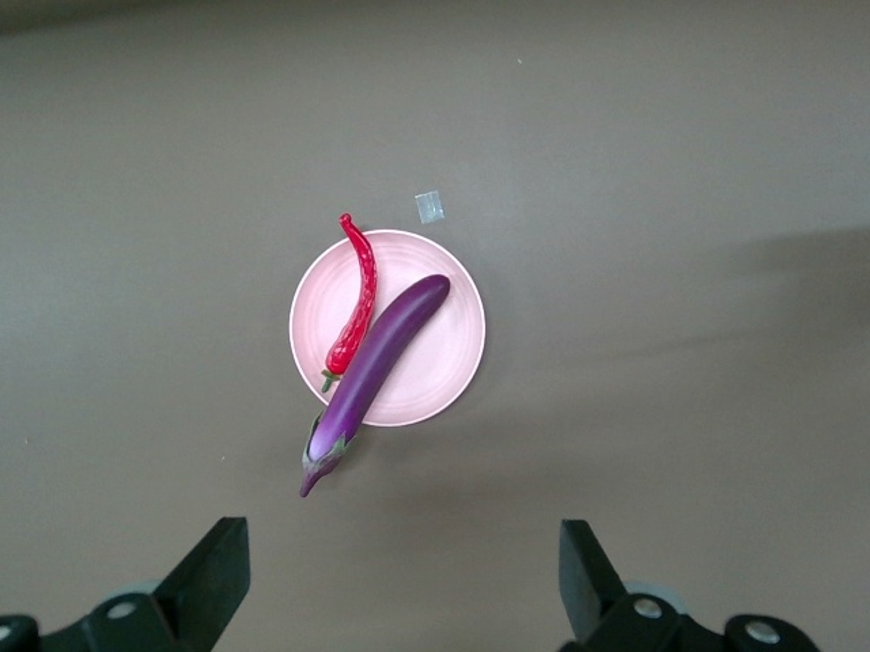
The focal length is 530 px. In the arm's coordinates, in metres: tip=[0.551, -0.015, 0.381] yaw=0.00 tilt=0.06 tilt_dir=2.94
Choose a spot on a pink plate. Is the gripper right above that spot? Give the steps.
Pink plate: pixel (432, 372)
Where the gripper would land: (452, 365)
Error right in the picture ≈ -0.020 m
Error up in the picture ≈ -0.008 m
Picture right, in the arm's axes = (cos(yaw), sin(yaw)) = (cos(0.00), sin(0.00)) = (1.000, 0.000)
Picture up, in the arm's axes = (-sin(yaw), cos(yaw)) = (0.000, 1.000)
Move = error right × picture right + error up × picture up = -0.020 × (1.000, 0.000) + (-0.008) × (0.000, 1.000) = (-0.020, -0.008) m
New position = tip + move = (0.551, -0.015) + (-0.020, -0.008) = (0.531, -0.023) m
Length of the move = √((-0.020)² + (-0.008)²) = 0.022 m
Lined up (within 0.02 m)? 0.022 ≥ 0.02, so no
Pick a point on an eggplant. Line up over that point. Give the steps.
Eggplant: pixel (412, 309)
Where the gripper would land: (452, 365)
Error right in the picture ≈ -0.037 m
Error up in the picture ≈ 0.058 m
Picture right, in the arm's axes = (cos(yaw), sin(yaw)) = (cos(0.00), sin(0.00)) = (1.000, 0.000)
Picture up, in the arm's axes = (-sin(yaw), cos(yaw)) = (0.000, 1.000)
Move = error right × picture right + error up × picture up = -0.037 × (1.000, 0.000) + 0.058 × (0.000, 1.000) = (-0.037, 0.058) m
New position = tip + move = (0.551, -0.015) + (-0.037, 0.058) = (0.514, 0.043) m
Length of the move = √((-0.037)² + 0.058²) = 0.069 m
Already lined up (within 0.02 m)? 0.069 ≥ 0.02, so no
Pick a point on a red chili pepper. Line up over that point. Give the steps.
Red chili pepper: pixel (343, 352)
Where the gripper would land: (452, 365)
Error right in the picture ≈ -0.109 m
Error up in the picture ≈ 0.015 m
Picture right, in the arm's axes = (cos(yaw), sin(yaw)) = (cos(0.00), sin(0.00)) = (1.000, 0.000)
Picture up, in the arm's axes = (-sin(yaw), cos(yaw)) = (0.000, 1.000)
Move = error right × picture right + error up × picture up = -0.109 × (1.000, 0.000) + 0.015 × (0.000, 1.000) = (-0.109, 0.015) m
New position = tip + move = (0.551, -0.015) + (-0.109, 0.015) = (0.442, 0.000) m
Length of the move = √((-0.109)² + 0.015²) = 0.110 m
Already lined up (within 0.02 m)? 0.110 ≥ 0.02, so no
